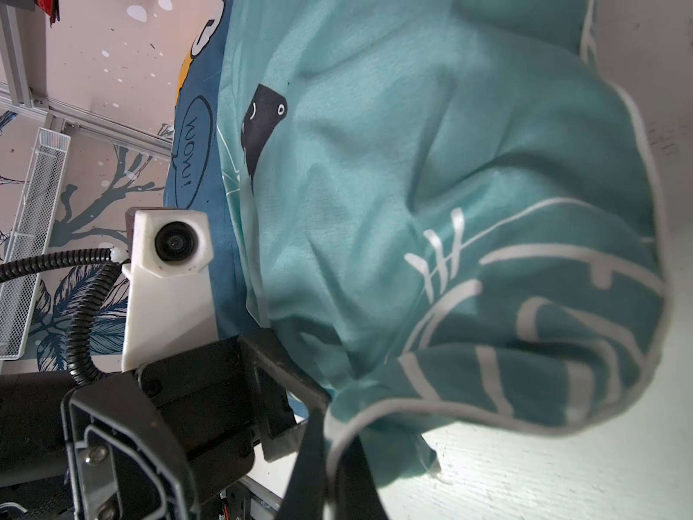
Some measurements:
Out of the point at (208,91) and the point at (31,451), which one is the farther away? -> the point at (208,91)
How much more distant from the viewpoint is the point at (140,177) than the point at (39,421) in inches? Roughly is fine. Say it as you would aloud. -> twenty-five inches
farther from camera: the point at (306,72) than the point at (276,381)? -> yes
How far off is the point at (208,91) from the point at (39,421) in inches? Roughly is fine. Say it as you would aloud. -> sixteen inches
